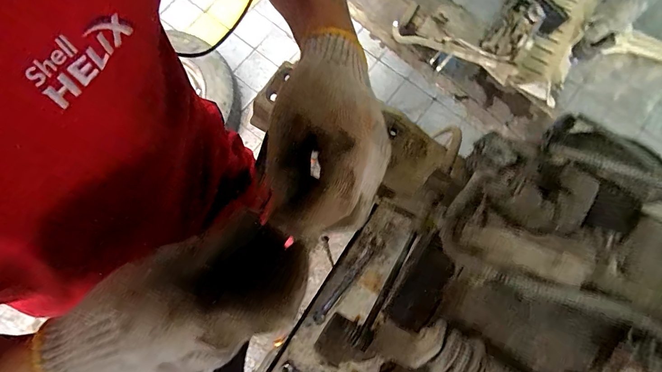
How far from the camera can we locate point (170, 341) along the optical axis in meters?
0.208

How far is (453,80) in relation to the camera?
5.205 feet

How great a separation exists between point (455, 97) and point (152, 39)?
5.011 ft

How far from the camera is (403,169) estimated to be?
51.6 centimetres

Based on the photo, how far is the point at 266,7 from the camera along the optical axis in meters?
1.662

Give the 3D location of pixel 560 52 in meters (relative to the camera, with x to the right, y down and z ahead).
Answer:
(1.002, -0.583, 1.583)

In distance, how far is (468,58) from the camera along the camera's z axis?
1.518 meters

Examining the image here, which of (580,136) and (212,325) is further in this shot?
(580,136)

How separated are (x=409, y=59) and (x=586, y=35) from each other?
0.731 metres

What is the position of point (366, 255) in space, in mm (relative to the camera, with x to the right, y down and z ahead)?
(58, 114, 596)

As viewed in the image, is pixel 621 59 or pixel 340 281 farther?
pixel 621 59

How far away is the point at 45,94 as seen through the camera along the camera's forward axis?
19.5 centimetres

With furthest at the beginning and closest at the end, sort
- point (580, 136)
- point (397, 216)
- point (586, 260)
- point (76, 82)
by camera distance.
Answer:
point (397, 216) > point (580, 136) > point (586, 260) > point (76, 82)

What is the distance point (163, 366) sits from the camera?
215 mm

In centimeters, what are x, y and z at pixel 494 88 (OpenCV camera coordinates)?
(72.7, -43.5, 161.2)

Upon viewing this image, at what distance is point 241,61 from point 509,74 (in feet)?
3.792

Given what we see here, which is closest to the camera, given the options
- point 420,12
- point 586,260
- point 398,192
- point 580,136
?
point 586,260

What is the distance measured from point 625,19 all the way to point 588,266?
45.08 inches

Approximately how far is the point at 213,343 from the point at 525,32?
1800 mm

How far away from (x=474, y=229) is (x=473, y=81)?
1420mm

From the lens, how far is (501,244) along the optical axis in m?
0.286

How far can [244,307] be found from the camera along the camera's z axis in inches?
8.76

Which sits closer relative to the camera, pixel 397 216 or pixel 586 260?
pixel 586 260
